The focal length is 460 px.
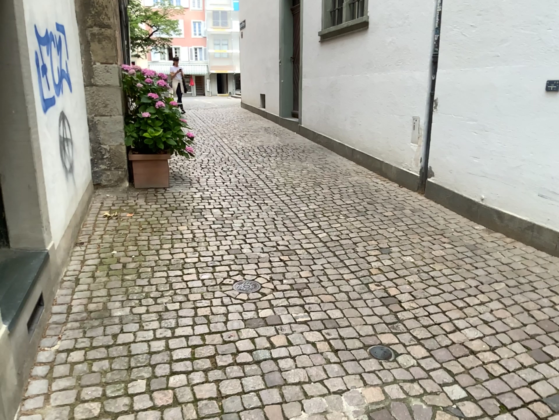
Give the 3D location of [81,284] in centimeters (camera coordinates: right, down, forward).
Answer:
(-126, 48, 300)

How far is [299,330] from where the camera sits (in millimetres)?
2600

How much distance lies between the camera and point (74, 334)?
96.7 inches

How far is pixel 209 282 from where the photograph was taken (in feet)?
10.3

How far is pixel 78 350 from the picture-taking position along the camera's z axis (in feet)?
7.66

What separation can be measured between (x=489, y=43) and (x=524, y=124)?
80cm

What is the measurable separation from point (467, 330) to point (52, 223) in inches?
102

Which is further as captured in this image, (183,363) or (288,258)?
(288,258)

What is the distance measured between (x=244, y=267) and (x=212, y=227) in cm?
88

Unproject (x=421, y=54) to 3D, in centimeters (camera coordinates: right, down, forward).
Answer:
(155, -164, 490)

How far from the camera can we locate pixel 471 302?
2.88 metres

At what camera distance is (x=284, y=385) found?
7.07 ft

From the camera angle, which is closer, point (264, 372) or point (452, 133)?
point (264, 372)

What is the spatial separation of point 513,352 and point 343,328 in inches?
34.7

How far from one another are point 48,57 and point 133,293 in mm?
1723

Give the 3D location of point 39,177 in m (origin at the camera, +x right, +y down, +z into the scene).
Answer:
(-1.35, -0.19, 2.67)

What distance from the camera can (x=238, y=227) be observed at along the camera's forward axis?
4.16 m

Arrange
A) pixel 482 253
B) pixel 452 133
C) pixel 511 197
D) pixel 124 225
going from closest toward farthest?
pixel 482 253 < pixel 511 197 < pixel 124 225 < pixel 452 133

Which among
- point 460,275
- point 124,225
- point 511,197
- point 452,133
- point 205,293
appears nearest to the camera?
point 205,293

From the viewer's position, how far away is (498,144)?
3.85 metres

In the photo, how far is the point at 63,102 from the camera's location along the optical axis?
359 centimetres

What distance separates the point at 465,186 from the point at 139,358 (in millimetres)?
3292

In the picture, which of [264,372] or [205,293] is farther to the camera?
[205,293]
